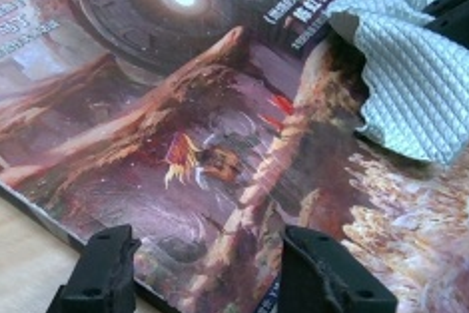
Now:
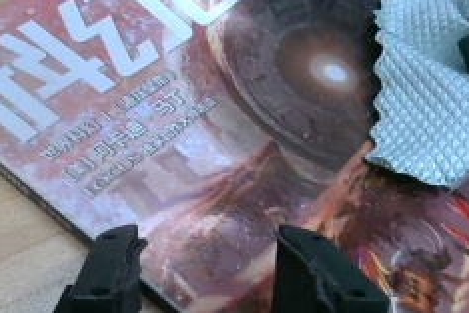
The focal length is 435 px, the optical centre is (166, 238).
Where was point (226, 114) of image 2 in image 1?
[68, 34]
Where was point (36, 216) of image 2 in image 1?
out of view
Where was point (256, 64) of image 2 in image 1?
out of view
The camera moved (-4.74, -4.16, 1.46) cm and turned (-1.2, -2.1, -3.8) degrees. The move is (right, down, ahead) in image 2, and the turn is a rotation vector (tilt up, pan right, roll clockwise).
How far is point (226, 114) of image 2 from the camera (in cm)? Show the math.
In image 1: (68, 34)
Lens distortion: small
Without the rotation = (68, 34) rotated by (1.2, 2.1, 3.8) degrees = (98, 19)
Parallax in x = 98 - 226 = -128 px
Pixels from centre = 98 - 166 = -68 px
Depth = (focal length · move right - pixels from centre · move ahead) / parallax = (435 · (-4.74) - (-68) · 1.46) / (-128) = (-2061.9 - (-99.28)) / (-128) = -1962.62 / (-128) = 15.3 cm
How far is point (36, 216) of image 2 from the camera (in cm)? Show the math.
In image 1: out of view, so can't triangulate
Estimated depth ≈ 11.9 cm
